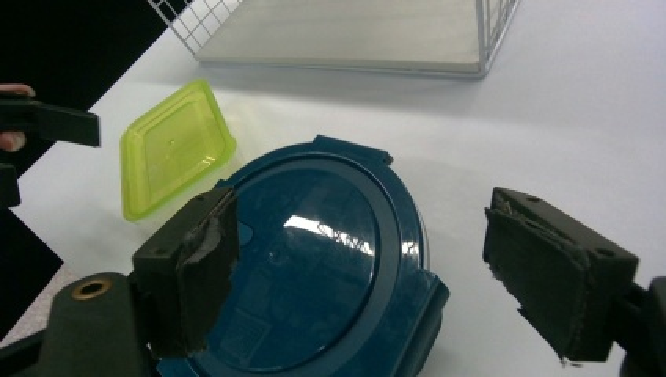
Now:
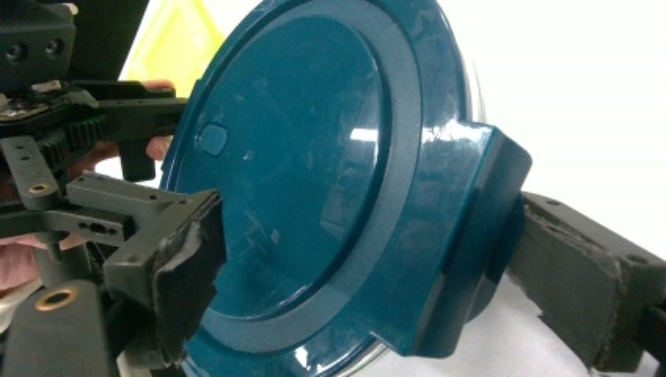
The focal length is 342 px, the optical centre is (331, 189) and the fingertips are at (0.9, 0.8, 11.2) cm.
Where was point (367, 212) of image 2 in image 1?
[364, 304]
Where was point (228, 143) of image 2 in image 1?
[253, 240]
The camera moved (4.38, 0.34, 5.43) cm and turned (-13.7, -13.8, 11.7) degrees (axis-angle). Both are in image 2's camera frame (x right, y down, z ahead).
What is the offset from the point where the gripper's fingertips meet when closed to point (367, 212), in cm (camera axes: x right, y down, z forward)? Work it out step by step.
Match in image 1: (364, 304)
Lens distortion: small
Without the rotation = (364, 304) rotated by (13.7, 13.8, -11.7) degrees = (462, 205)
Parallax in x = 462 - 367 = 95 px
Pixels from centre = 462 - 331 = 131 px
Depth = (focal length * move right - pixels from centre * move ahead) / parallax = (342 * 4.38 - 131 * 5.43) / 95 = (1497.96 - 711.33) / 95 = 786.63 / 95 = 8.3 cm
Right of the camera = (x - centre x) * depth / focal length = (367 - 331) * 8.3 / 342 = 0.9 cm
Down from the camera = (y - centre y) * depth / focal length = (212 - 189) * 8.3 / 342 = 0.6 cm
Offset = (right, down, depth) - fingertips = (0.9, 0.6, 8.3) - (0.9, 0.8, 11.2) = (0.0, -0.2, -2.9) cm
Would the fingertips close on that exact spot? maybe
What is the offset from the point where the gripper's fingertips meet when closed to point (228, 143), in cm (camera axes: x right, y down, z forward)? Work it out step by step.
Match in image 1: (253, 240)
Lens distortion: small
Without the rotation = (253, 240) rotated by (13.7, 13.8, -11.7) degrees = (340, 164)
Parallax in x = 340 - 228 = 112 px
Pixels from centre = 340 - 331 = 9 px
Depth = (focal length * move right - pixels from centre * move ahead) / parallax = (342 * 4.38 - 9 * 5.43) / 112 = (1497.96 - 48.87) / 112 = 1449.09 / 112 = 12.9 cm
Right of the camera = (x - centre x) * depth / focal length = (228 - 331) * 12.9 / 342 = -3.9 cm
Down from the camera = (y - centre y) * depth / focal length = (143 - 189) * 12.9 / 342 = -1.7 cm
Offset = (right, down, depth) - fingertips = (-3.9, -1.7, 12.9) - (0.9, 0.8, 11.2) = (-4.8, -2.5, 1.7) cm
Would the fingertips close on that exact spot? no
